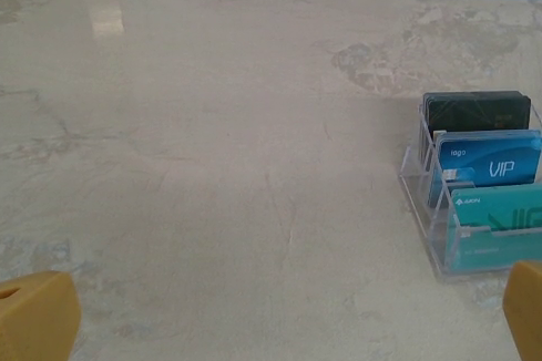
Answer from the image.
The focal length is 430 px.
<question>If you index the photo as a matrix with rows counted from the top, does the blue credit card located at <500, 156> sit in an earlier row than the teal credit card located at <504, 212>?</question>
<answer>yes</answer>
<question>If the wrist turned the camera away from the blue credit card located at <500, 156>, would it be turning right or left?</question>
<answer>left</answer>
